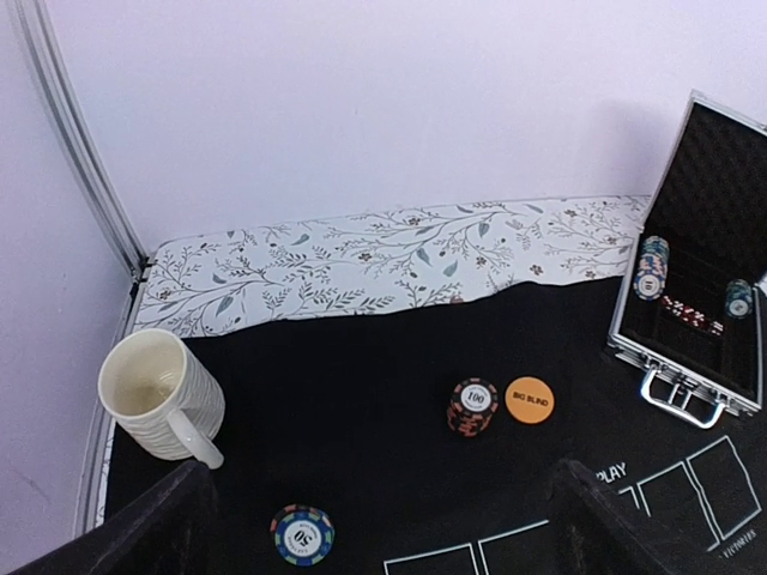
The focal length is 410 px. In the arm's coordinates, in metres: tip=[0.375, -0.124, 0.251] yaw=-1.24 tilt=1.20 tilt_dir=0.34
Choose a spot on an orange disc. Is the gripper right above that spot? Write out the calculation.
Orange disc: pixel (529, 395)
Spot straight below the gripper: (384, 560)
Error right in the image: about 0.137 m
Error up in the image: about 0.144 m
Image right, in the arm's axes = (cos(yaw), sin(yaw)) = (cos(-1.24), sin(-1.24)) = (0.325, -0.946)
Image up, in the arm's axes = (-sin(yaw), cos(yaw)) = (0.946, 0.325)
Move = error right * image right + error up * image up = 0.137 * (0.325, -0.946) + 0.144 * (0.946, 0.325) = (0.181, -0.083) m
Goal = tip + move = (0.375, -0.124) + (0.181, -0.083) = (0.556, -0.207) m
Distance to move = sqrt(0.181^2 + (-0.083)^2) = 0.199 m
Lined up (within 0.02 m)? 0.199 >= 0.02, so no
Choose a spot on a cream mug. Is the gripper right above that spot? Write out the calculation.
Cream mug: pixel (169, 374)
Spot straight below the gripper: (384, 560)
Error right in the image: about -0.212 m
Error up in the image: about 0.153 m
Image right, in the arm's axes = (cos(yaw), sin(yaw)) = (cos(-1.24), sin(-1.24)) = (0.325, -0.946)
Image up, in the arm's axes = (-sin(yaw), cos(yaw)) = (0.946, 0.325)
Move = error right * image right + error up * image up = -0.212 * (0.325, -0.946) + 0.153 * (0.946, 0.325) = (0.076, 0.250) m
Goal = tip + move = (0.375, -0.124) + (0.076, 0.250) = (0.451, 0.126) m
Distance to move = sqrt(0.076^2 + 0.250^2) = 0.261 m
Lined up (within 0.02 m)? 0.261 >= 0.02, so no
